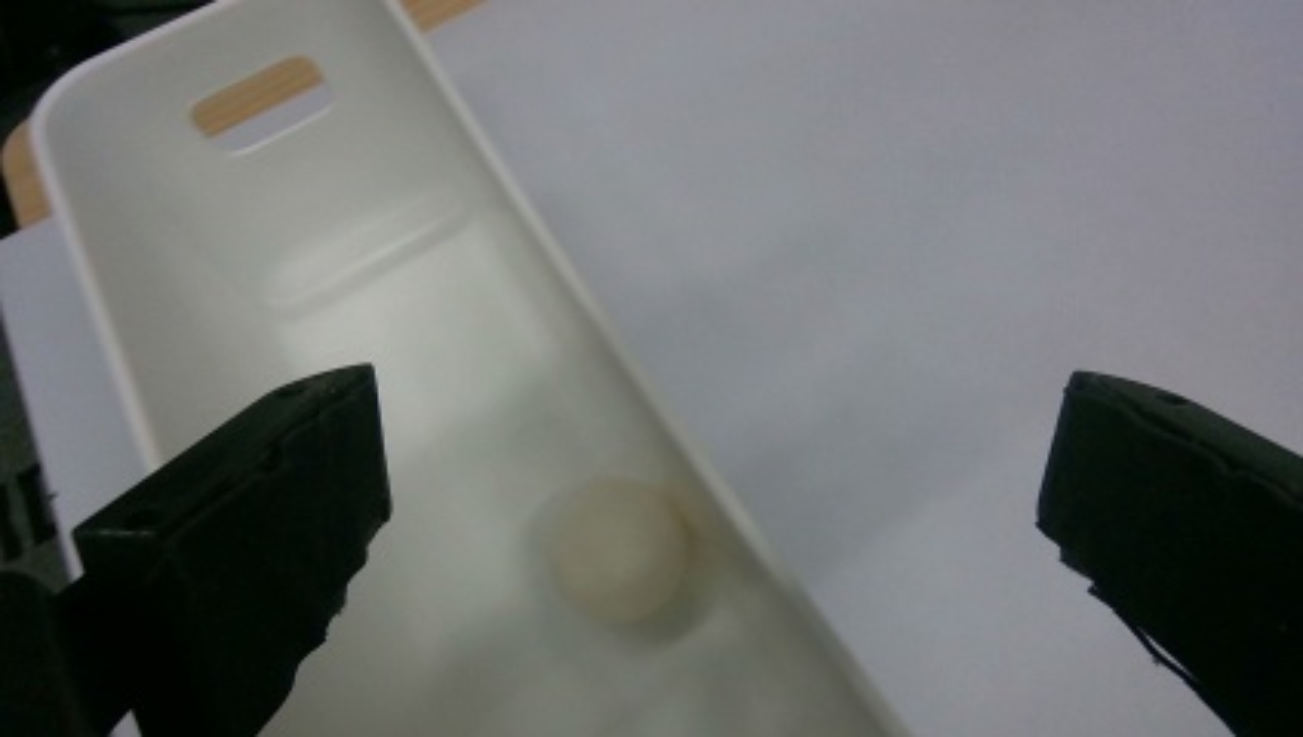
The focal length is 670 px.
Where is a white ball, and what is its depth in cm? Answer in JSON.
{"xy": [616, 545], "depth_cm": 21.2}
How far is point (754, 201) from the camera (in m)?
0.259
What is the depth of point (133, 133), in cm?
19.2
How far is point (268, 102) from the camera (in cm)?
29.8
